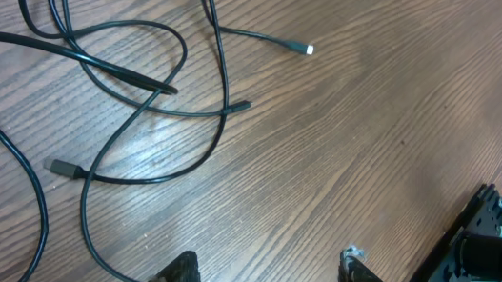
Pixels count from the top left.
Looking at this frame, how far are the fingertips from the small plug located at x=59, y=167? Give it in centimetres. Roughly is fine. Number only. 25
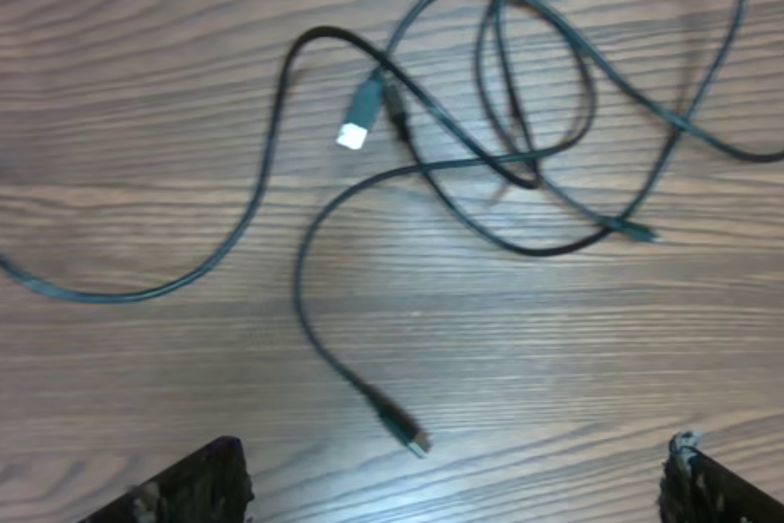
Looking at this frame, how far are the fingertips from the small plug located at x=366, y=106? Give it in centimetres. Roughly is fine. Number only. 27
